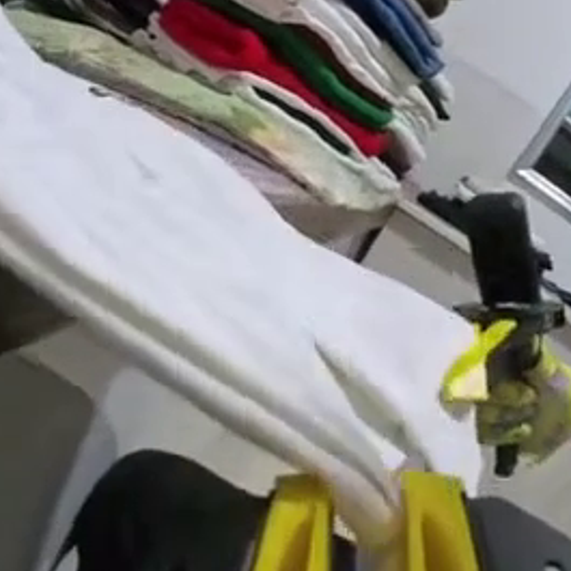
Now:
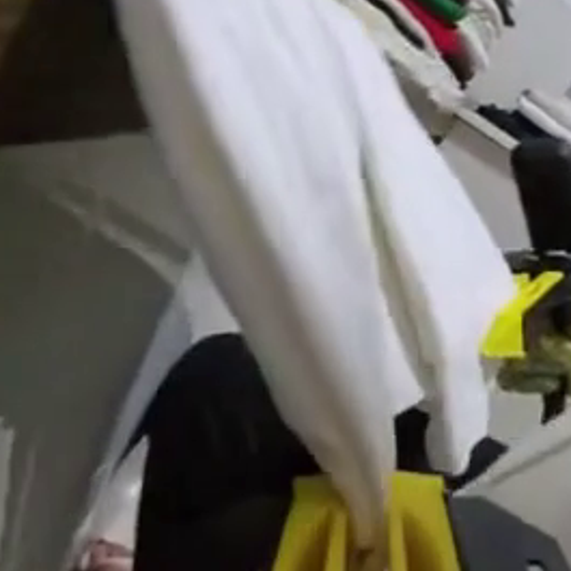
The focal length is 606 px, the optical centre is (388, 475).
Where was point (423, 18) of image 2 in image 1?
[348, 126]
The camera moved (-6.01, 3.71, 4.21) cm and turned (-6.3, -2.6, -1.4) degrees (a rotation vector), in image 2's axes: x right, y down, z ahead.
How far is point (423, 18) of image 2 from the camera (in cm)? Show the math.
Same point in image 1: (348, 126)
Lens distortion: too large to triangulate
Depth by eye ≈ 72.4 cm
